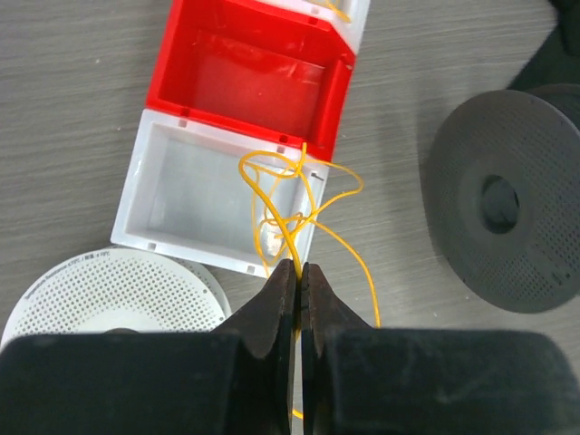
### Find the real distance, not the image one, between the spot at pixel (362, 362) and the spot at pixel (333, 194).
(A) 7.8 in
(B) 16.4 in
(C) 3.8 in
B

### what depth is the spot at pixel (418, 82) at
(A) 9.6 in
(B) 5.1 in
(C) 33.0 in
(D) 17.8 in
D

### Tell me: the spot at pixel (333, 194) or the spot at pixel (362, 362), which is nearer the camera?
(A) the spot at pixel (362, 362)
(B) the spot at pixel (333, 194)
A

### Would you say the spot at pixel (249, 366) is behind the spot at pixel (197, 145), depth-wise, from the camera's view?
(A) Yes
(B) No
B

